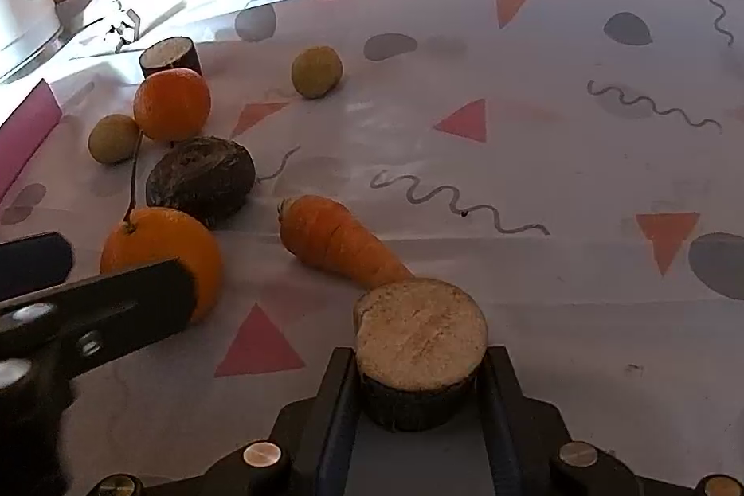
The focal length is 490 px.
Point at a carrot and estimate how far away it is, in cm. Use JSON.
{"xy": [320, 230], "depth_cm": 14.6}
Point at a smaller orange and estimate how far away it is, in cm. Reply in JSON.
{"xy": [174, 100], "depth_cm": 20.1}
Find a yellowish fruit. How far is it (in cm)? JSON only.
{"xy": [112, 140], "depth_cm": 20.1}
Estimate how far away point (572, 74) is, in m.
0.23
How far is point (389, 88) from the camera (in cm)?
23.1
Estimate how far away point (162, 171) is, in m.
0.17
